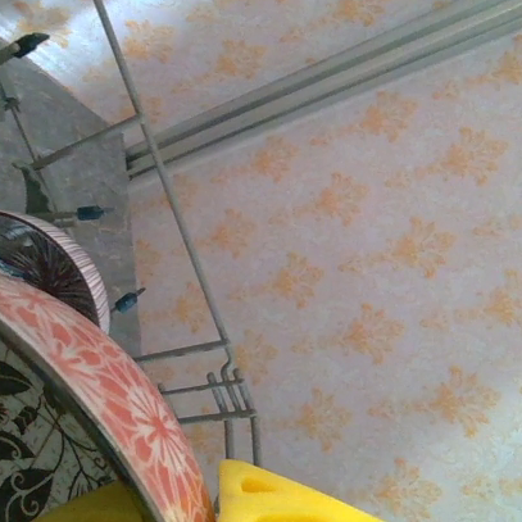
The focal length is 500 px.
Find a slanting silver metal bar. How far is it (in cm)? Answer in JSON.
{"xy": [479, 18], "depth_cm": 45.4}
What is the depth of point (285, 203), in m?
0.54
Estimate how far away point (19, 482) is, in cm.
12.1
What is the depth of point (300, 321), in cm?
50.7
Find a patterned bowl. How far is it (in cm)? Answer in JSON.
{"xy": [26, 246], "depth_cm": 24.1}
